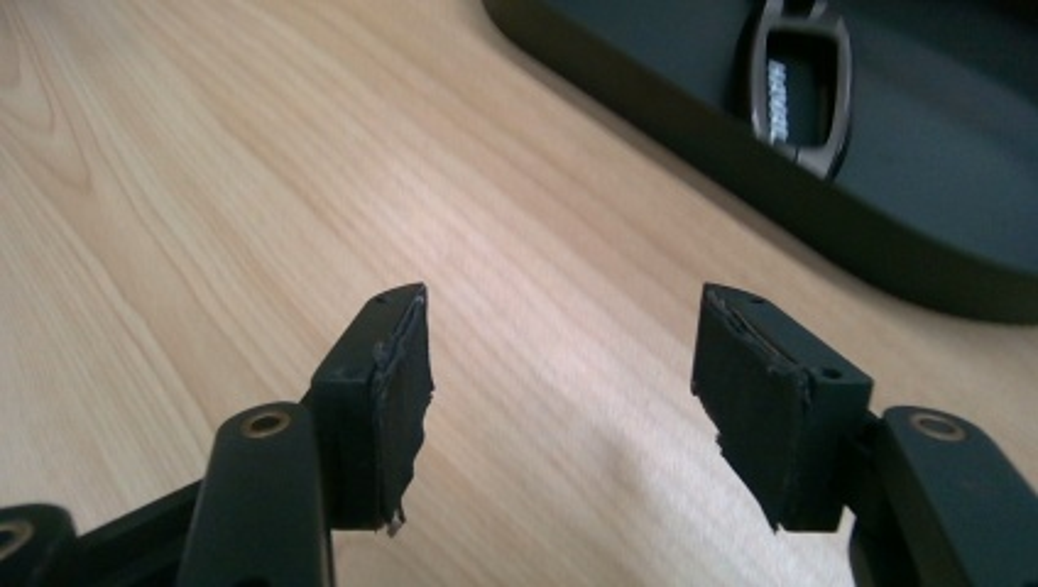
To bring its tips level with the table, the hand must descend 2.1 inches.
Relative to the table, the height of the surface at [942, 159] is 0.0 inches.
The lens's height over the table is 6.2 inches.
